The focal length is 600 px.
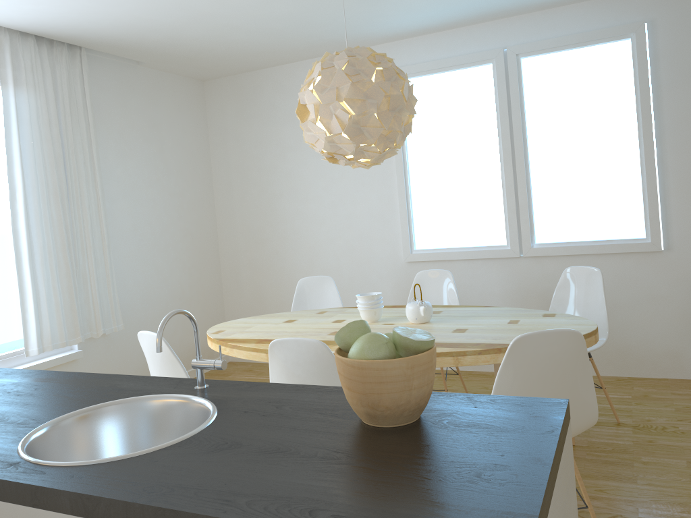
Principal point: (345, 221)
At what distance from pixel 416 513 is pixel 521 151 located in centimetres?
394

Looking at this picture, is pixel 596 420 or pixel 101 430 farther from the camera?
pixel 596 420

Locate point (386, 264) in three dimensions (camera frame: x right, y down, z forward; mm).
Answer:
(343, 359, 5018)

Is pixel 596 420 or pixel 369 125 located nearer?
pixel 596 420

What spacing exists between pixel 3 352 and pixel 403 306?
8.44 ft

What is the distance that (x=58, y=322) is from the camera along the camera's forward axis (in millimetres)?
3951

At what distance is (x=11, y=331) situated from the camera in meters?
3.87

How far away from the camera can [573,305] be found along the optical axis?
3.67 metres

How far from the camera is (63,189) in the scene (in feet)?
13.4

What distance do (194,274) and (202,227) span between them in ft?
1.46

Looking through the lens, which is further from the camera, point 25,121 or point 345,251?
point 345,251

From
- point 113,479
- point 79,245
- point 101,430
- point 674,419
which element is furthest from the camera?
point 79,245

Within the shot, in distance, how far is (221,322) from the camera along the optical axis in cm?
570

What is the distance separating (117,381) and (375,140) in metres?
1.75

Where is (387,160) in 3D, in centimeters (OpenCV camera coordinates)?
(35, -50, 497)

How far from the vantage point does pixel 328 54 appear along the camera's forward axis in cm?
317

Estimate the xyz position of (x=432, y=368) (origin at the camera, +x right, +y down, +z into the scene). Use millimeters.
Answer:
(169, 285, 1156)

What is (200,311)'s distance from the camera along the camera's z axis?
5.44 metres

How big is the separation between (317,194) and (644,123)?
8.58 feet

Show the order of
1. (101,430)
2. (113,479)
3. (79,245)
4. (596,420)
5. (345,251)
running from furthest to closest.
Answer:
1. (345,251)
2. (79,245)
3. (596,420)
4. (101,430)
5. (113,479)

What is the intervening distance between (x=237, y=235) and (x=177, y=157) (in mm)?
910

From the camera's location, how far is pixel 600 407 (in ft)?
12.3

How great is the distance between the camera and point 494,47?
454cm
